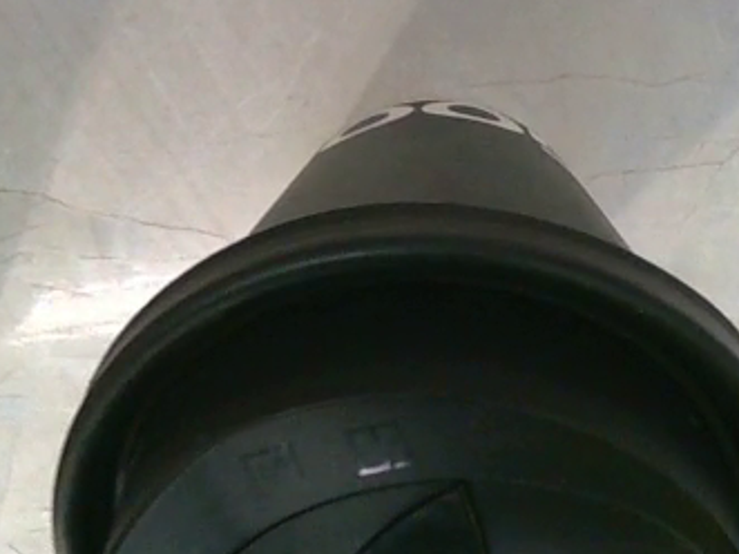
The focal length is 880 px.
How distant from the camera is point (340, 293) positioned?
8.9 centimetres

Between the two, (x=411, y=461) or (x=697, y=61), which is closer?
(x=411, y=461)

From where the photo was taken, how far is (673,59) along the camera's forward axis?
182 millimetres

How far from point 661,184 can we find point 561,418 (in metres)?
0.13

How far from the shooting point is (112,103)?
0.20 meters

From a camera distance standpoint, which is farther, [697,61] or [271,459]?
[697,61]

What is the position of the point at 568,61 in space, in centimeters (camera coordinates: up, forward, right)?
(4.5, 18.4, 4.2)

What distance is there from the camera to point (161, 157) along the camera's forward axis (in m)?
0.20

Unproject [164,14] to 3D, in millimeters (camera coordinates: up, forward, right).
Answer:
(55, 186, -43)

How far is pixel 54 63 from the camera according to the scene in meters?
0.19

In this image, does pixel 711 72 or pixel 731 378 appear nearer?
pixel 731 378

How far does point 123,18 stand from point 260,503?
0.14 meters

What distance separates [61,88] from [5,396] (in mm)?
87

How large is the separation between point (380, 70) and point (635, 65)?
0.05 m

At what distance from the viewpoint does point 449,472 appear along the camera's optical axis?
0.08 meters

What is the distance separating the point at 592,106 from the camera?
0.19 m

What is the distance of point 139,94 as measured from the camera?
0.636 ft

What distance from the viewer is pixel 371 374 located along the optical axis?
78mm

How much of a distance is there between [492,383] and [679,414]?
2.3 centimetres

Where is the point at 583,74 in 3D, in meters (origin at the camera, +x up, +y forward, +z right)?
(0.043, 0.185, 0.045)

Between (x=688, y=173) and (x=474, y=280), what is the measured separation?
0.404ft
